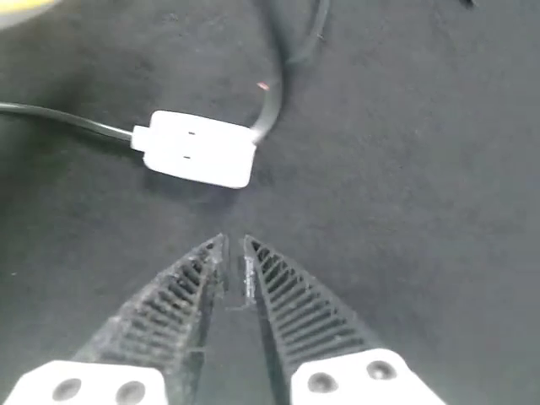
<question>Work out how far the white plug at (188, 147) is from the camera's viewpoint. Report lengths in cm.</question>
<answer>18.7 cm from the camera.</answer>
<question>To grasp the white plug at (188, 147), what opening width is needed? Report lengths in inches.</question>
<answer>Something like 1.2 in.</answer>
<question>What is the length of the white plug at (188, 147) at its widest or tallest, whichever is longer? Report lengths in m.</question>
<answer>0.060 m, roughly.</answer>
